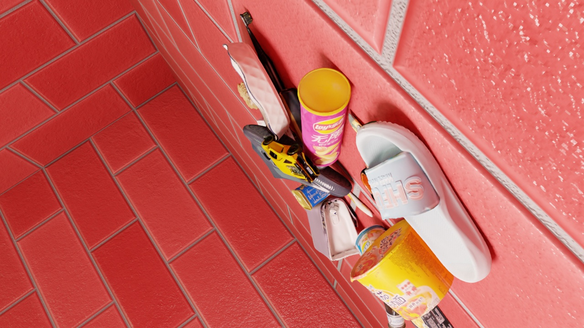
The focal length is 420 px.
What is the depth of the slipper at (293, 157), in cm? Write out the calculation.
Edge pixels: (244, 125), (341, 197)
Real span across the view ≈ 24.9 cm
Apparent span = √((341 - 244)² + (197 - 125)²) = 121 px
Depth = focal length · real span / apparent span = 420 · 24.9 / 121 = 86.4 cm
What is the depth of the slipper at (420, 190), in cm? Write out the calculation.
Edge pixels: (369, 122), (466, 282)
Real span across the view ≈ 23.5 cm
Apparent span = √((466 - 369)² + (282 - 122)²) = 187 px
Depth = focal length · real span / apparent span = 420 · 23.5 / 187 = 52.8 cm
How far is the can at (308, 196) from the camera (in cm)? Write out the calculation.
Edge pixels: (303, 208), (325, 192)
Real span across the view ≈ 6.6 cm
Apparent span = √((325 - 303)² + (208 - 192)²) = 27 px
Depth = focal length · real span / apparent span = 420 · 6.6 / 27 = 102.7 cm
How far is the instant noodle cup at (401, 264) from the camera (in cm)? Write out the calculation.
Edge pixels: (372, 243), (432, 309)
Real span across the view ≈ 14.4 cm
Apparent span = √((432 - 372)² + (309 - 243)²) = 89 px
Depth = focal length · real span / apparent span = 420 · 14.4 / 89 = 68.0 cm
